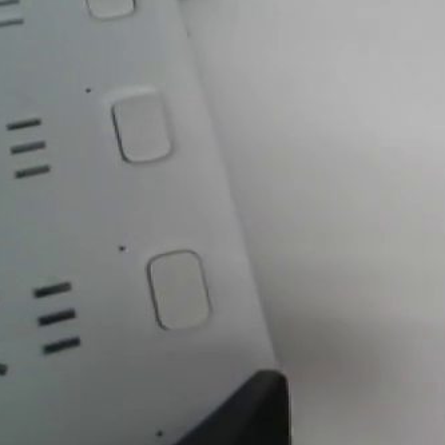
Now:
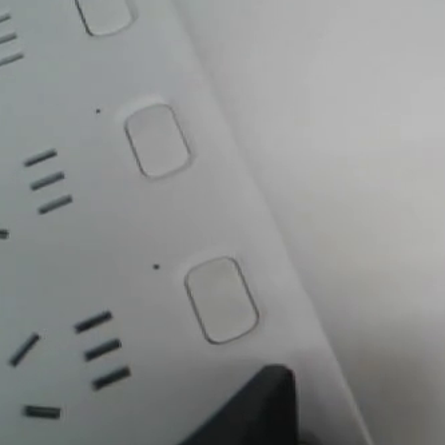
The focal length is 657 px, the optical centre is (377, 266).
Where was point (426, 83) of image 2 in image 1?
[435, 311]
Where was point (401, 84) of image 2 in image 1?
[412, 307]
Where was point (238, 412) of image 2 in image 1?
on the gripper
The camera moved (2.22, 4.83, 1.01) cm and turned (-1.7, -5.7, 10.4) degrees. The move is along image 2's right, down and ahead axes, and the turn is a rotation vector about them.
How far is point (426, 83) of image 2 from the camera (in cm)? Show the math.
In image 1: (435, 311)
Lens distortion: small
Without the rotation = (435, 311) rotated by (1.7, 5.7, -10.4) degrees = (507, 275)
Disparity in y = 275 - 83 = 192 px
Pixels from centre = 275 - 266 = 9 px
Depth = (focal length * move down - pixels from centre * move ahead) / disparity = (657 * 4.83 - 9 * 1.01) / 192 = (3173.31 - 9.09) / 192 = 3164.22 / 192 = 16.5 cm
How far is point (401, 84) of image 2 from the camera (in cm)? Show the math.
In image 1: (412, 307)
Lens distortion: small
Without the rotation = (412, 307) rotated by (1.7, 5.7, -10.4) degrees = (483, 275)
Disparity in y = 275 - 84 = 191 px
Pixels from centre = 275 - 266 = 9 px
Depth = (focal length * move down - pixels from centre * move ahead) / disparity = (657 * 4.83 - 9 * 1.01) / 191 = (3173.31 - 9.09) / 191 = 3164.22 / 191 = 16.6 cm
